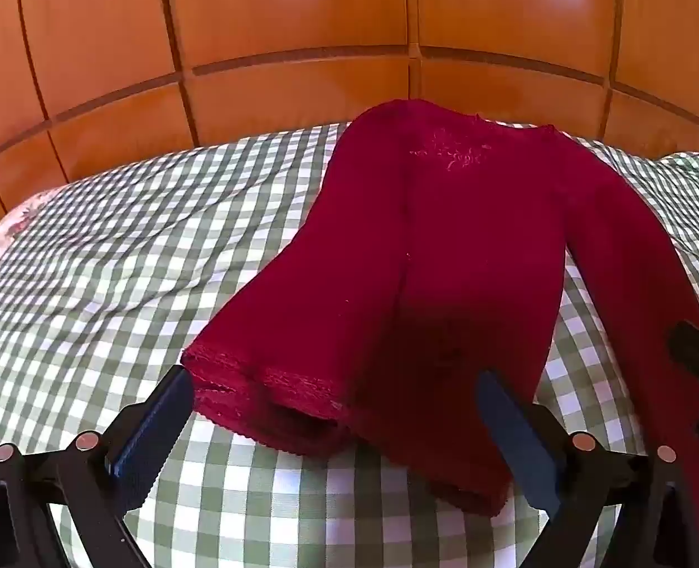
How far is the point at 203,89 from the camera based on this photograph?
0.434 m

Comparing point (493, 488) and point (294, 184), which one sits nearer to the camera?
point (493, 488)

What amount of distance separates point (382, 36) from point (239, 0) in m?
0.217

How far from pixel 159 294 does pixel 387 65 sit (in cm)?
43.9

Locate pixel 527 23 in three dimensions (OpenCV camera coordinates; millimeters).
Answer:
(284, -405, 365)

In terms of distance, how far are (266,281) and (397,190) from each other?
0.164 meters

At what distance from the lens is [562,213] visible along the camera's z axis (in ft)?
0.982

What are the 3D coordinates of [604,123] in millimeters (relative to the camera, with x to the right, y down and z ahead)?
(499, -306, 471)

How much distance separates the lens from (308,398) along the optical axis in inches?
6.61

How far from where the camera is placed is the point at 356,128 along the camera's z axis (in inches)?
15.11

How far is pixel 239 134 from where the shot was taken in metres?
0.499

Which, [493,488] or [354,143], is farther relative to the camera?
[354,143]

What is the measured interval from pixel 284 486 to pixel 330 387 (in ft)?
0.257

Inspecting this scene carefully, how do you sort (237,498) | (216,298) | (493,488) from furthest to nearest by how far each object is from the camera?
(216,298) > (237,498) > (493,488)

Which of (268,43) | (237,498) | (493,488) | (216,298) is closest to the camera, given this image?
(493,488)

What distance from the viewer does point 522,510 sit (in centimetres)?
15.3

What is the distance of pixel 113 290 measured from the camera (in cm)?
32.1

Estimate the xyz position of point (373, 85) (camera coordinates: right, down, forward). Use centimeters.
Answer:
(3.9, -30.1, 45.7)

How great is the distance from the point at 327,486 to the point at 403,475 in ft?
0.150

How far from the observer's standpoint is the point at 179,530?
15.5cm

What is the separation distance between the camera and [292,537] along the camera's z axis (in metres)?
0.157

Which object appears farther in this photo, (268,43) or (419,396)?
(268,43)

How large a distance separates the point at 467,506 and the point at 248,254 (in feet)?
0.952
